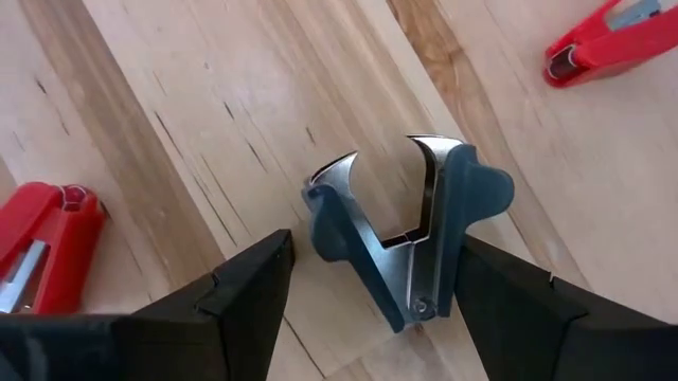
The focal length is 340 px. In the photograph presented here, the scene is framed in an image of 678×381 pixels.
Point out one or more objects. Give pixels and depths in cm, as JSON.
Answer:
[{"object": "blue staple remover", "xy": [408, 246], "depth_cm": 9.6}]

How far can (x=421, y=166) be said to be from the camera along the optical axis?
117 millimetres

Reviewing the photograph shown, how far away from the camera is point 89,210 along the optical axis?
100 millimetres

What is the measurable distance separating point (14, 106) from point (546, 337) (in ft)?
0.513

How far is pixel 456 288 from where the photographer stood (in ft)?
0.319

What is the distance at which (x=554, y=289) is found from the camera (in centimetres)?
6.8

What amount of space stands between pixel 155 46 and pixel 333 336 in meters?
0.111

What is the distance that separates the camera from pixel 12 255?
9.0 centimetres

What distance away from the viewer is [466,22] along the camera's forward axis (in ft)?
0.396

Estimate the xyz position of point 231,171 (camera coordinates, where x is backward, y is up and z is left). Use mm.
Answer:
(-111, 7, 36)

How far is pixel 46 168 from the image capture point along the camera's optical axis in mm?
106

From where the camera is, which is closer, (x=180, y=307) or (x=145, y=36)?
(x=180, y=307)

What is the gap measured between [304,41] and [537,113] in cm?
8.5

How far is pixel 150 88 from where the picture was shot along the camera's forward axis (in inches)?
4.35

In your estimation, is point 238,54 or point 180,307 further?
point 238,54

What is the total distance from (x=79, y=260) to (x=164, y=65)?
0.066 m

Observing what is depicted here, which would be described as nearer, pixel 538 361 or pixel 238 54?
pixel 538 361

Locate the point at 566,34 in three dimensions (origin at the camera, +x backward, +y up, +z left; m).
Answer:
(-0.124, 0.058, -0.082)
